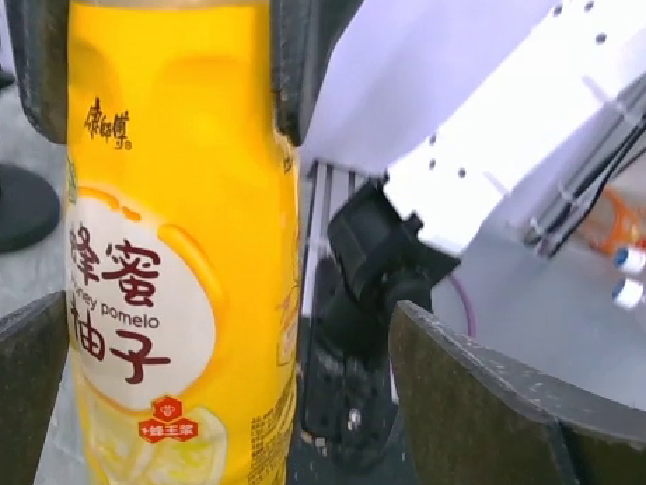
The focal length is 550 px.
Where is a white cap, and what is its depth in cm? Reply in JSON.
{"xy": [628, 292], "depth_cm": 60.6}
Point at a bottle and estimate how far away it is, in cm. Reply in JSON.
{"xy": [184, 264], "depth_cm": 11.4}
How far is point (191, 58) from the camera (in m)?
0.098
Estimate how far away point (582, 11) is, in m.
0.307
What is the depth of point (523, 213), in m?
0.681
